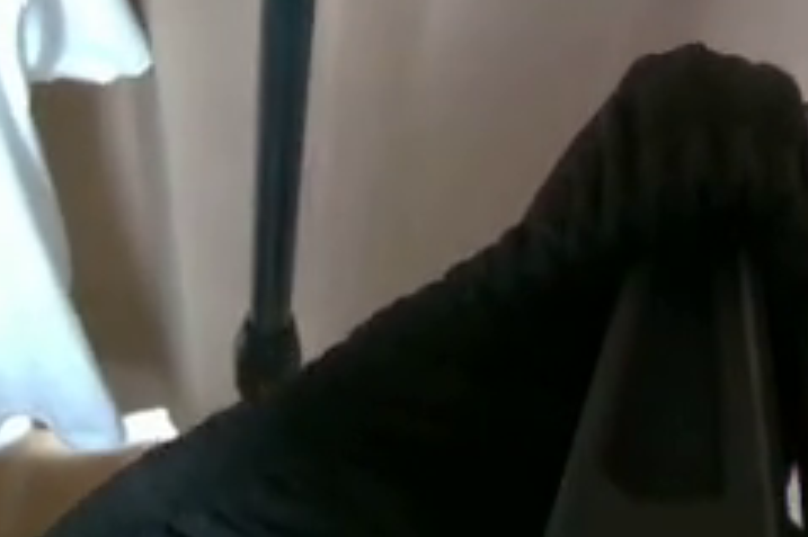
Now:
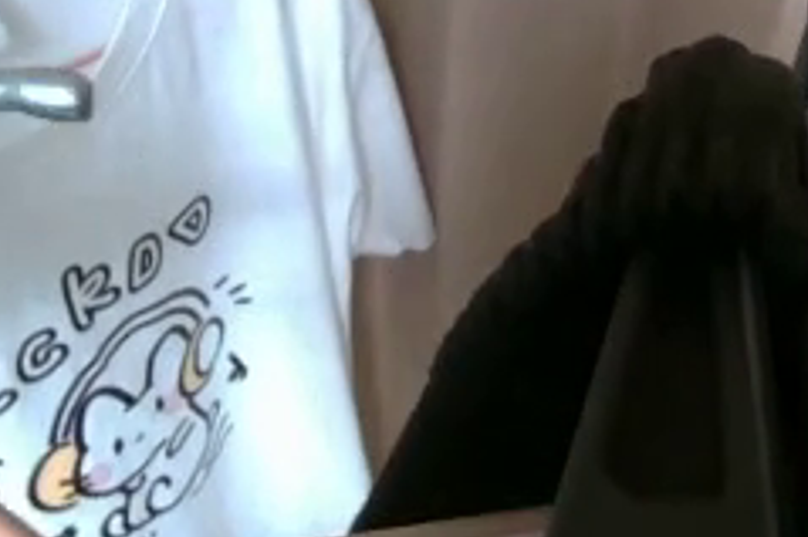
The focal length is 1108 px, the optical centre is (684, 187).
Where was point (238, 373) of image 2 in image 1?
out of view
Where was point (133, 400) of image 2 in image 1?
out of view
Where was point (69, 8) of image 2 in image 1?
out of view
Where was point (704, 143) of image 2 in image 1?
on the gripper
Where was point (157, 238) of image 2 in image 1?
out of view
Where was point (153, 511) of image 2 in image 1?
out of view
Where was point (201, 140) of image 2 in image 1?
out of view
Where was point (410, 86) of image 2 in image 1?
out of view
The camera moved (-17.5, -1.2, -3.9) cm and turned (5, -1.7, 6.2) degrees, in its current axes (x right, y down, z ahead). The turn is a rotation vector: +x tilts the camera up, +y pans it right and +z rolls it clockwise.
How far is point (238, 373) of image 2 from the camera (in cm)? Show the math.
Same point in image 1: out of view, so can't triangulate
Estimated depth ≈ 77.3 cm
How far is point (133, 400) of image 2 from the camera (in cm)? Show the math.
Same point in image 1: out of view, so can't triangulate
Estimated depth ≈ 66.3 cm
